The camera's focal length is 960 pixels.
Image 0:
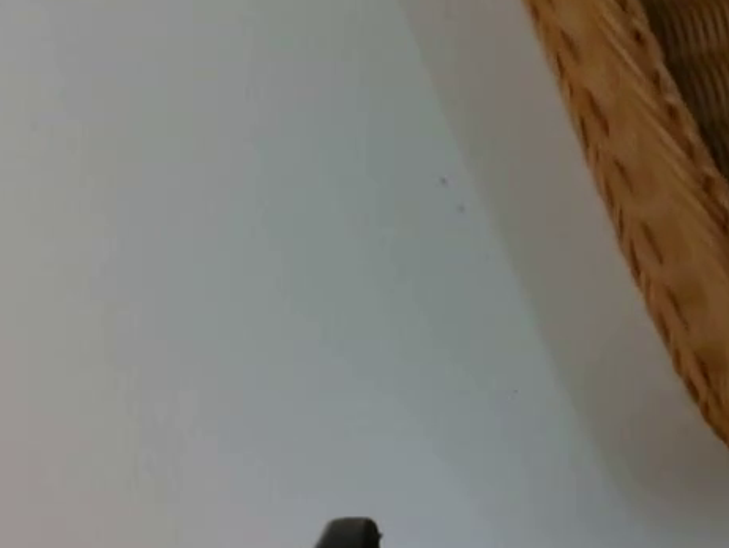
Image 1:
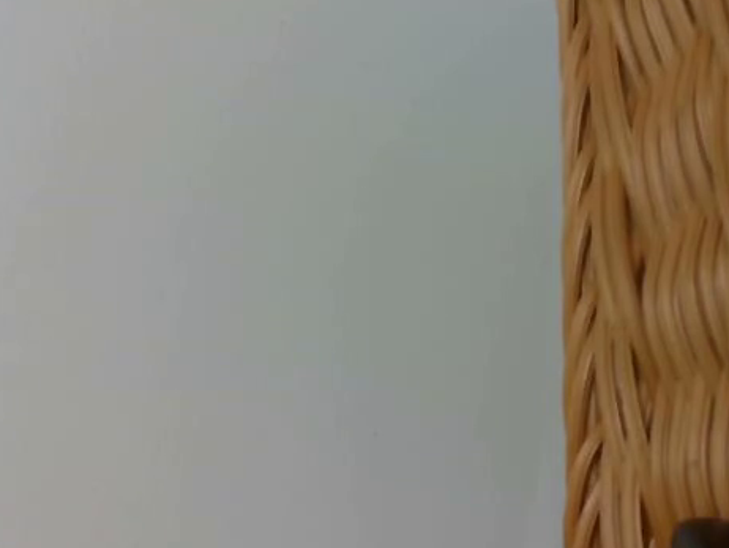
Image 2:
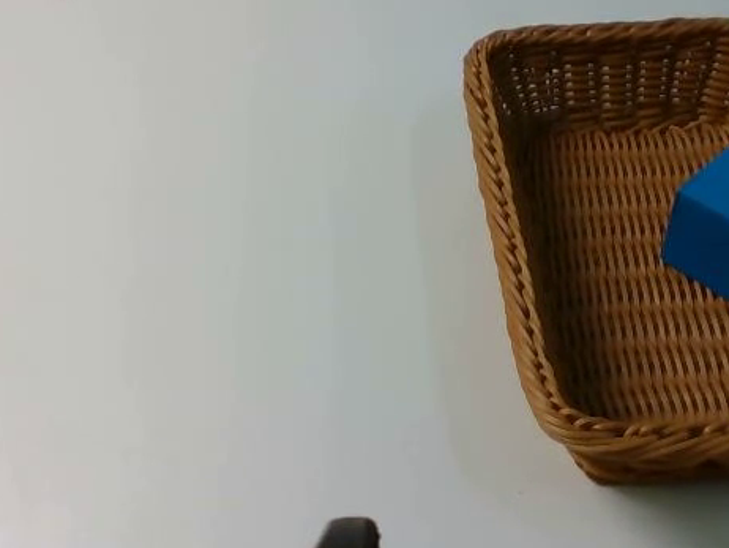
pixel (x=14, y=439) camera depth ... 19 in
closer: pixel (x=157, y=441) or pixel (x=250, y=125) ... pixel (x=157, y=441)
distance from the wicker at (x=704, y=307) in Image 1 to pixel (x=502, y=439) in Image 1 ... 7 in
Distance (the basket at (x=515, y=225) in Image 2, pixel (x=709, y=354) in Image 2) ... 5 in
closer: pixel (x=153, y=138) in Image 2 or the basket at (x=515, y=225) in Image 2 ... the basket at (x=515, y=225) in Image 2
